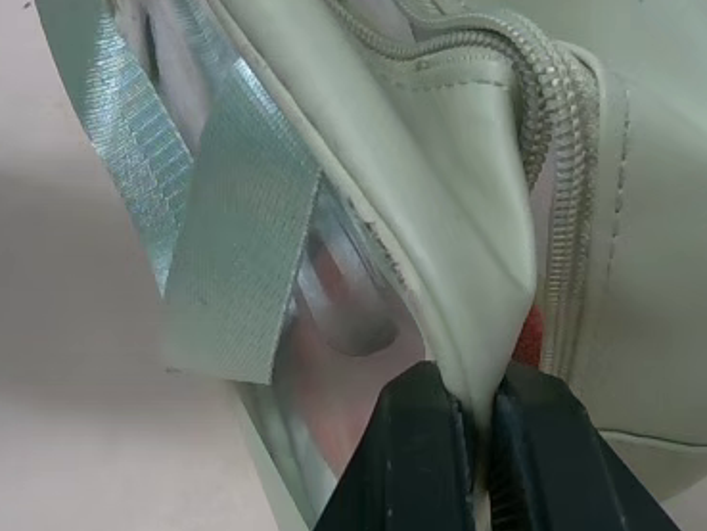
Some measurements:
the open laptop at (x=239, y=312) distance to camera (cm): not in this picture
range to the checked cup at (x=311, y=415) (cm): no checked cup visible
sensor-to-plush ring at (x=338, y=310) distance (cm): can't see any plush ring
depth excess of the point at (x=495, y=23) over the point at (x=552, y=485) (cm): 2.7
dist the point at (x=677, y=288) to the zipper at (x=564, y=161) (cm): 2.6
